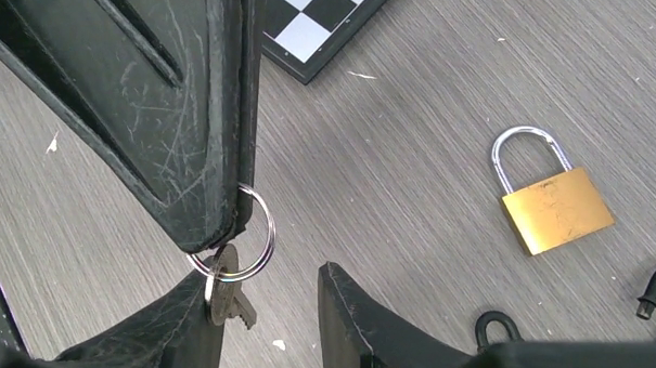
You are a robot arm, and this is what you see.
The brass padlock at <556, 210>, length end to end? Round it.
~10 cm

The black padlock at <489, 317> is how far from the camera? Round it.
~34 cm

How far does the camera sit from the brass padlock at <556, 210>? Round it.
~35 cm

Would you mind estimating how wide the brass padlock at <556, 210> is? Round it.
~6 cm

